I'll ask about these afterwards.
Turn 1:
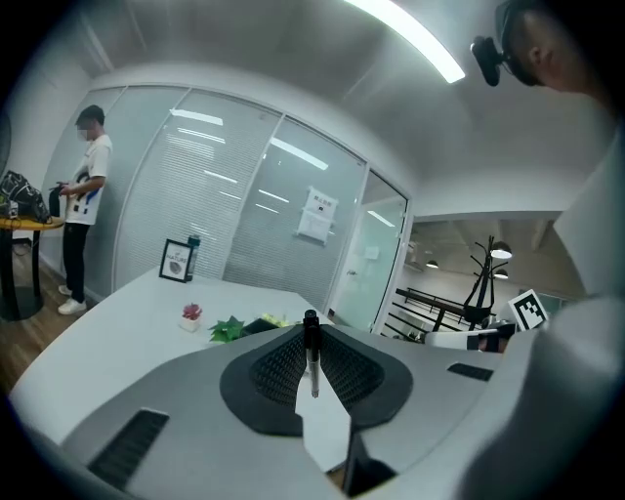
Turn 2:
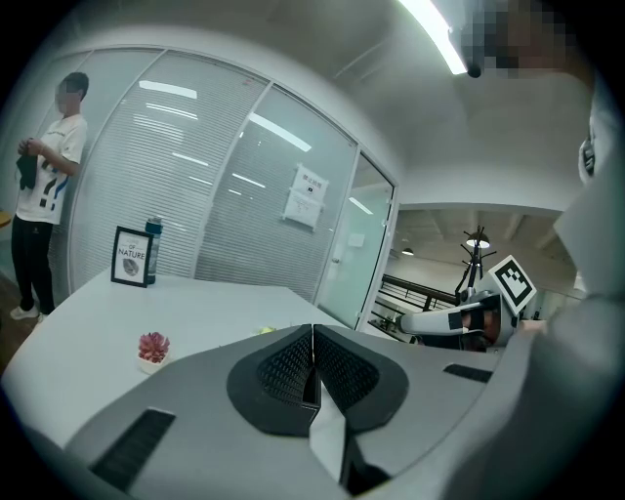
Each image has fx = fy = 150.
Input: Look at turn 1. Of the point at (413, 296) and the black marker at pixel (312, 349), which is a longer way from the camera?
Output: The point at (413, 296)
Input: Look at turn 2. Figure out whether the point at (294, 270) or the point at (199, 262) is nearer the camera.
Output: The point at (199, 262)
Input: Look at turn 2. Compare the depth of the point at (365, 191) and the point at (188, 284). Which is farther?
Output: The point at (365, 191)
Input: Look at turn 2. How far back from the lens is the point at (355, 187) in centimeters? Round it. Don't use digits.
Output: One hundred seventy-five centimetres
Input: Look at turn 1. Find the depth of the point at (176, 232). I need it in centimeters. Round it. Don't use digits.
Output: Ninety-five centimetres
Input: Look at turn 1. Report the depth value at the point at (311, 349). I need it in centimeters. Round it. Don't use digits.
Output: Ten centimetres
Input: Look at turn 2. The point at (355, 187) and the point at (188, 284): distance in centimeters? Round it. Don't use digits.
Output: One hundred ninety centimetres
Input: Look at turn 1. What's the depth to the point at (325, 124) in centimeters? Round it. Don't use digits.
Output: One hundred thirty-eight centimetres
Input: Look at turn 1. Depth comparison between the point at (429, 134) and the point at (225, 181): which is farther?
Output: The point at (429, 134)
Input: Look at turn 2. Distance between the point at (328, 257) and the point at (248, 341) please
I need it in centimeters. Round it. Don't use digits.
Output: One hundred thirty-seven centimetres
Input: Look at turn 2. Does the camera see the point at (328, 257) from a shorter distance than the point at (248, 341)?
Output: No
